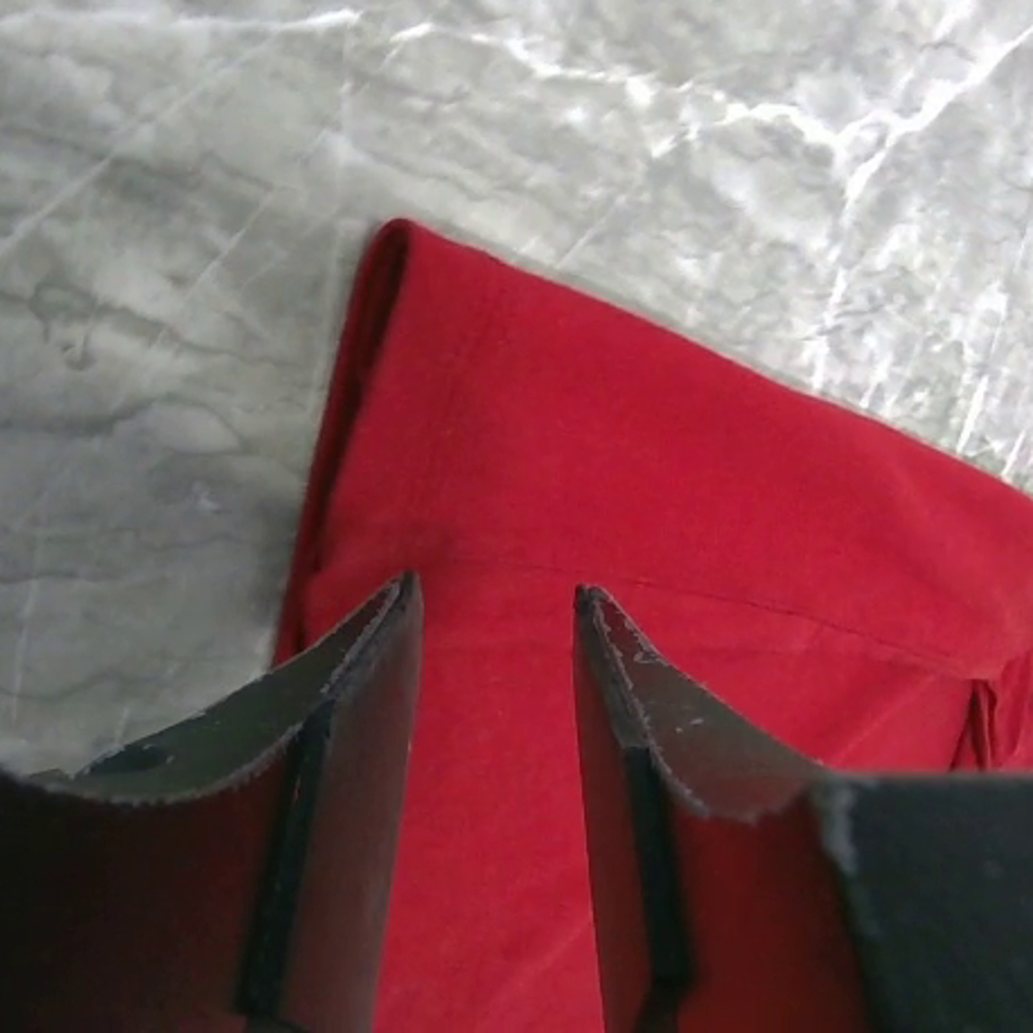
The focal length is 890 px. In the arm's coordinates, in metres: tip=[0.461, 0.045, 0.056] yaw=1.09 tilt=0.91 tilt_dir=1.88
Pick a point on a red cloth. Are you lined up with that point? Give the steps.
Red cloth: pixel (898, 614)
Going straight down, the gripper lands at: (368, 541)
Gap right in the picture: about 0.231 m
Gap up in the picture: about -0.081 m
Picture right, in the arm's axes = (cos(yaw), sin(yaw)) = (cos(1.09), sin(1.09)) = (0.462, 0.887)
Picture up, in the arm's axes = (-sin(yaw), cos(yaw)) = (-0.887, 0.462)
Move = gap right * picture right + gap up * picture up = 0.231 * (0.462, 0.887) + (-0.081) * (-0.887, 0.462) = (0.179, 0.167) m
Goal = tip + move = (0.461, 0.045) + (0.179, 0.167) = (0.640, 0.212) m
Length of the move = sqrt(0.179^2 + 0.167^2) = 0.245 m
Lined up (within 0.02 m)? 0.245 >= 0.02, so no
